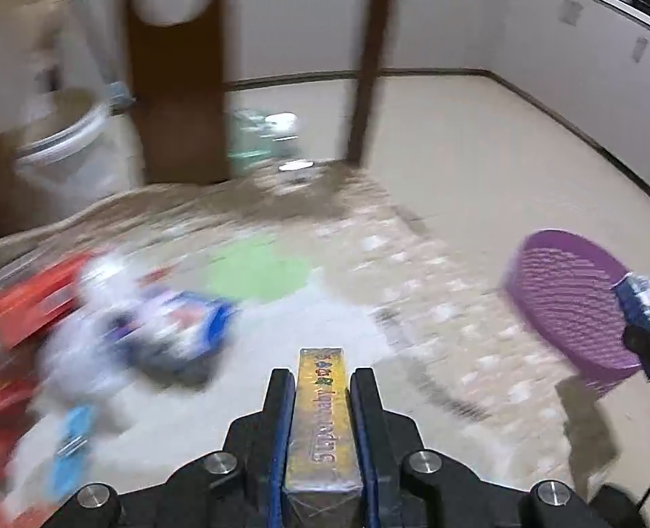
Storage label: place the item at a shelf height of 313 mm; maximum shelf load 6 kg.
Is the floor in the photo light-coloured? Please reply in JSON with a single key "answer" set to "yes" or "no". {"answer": "yes"}
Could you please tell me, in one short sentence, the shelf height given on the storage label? The shelf height on the label is 313 mm.
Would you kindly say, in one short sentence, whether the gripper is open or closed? The gripper is closed around a narrow box.
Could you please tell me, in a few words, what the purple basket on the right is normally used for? Holding rubbish or other items
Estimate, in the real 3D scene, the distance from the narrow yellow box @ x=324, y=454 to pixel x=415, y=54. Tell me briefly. From the narrow yellow box @ x=324, y=454 to pixel x=415, y=54 it is 214.6 cm.
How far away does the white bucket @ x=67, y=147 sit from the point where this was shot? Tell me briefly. Relative to the camera, the white bucket @ x=67, y=147 sits at a depth of 69.0 cm.
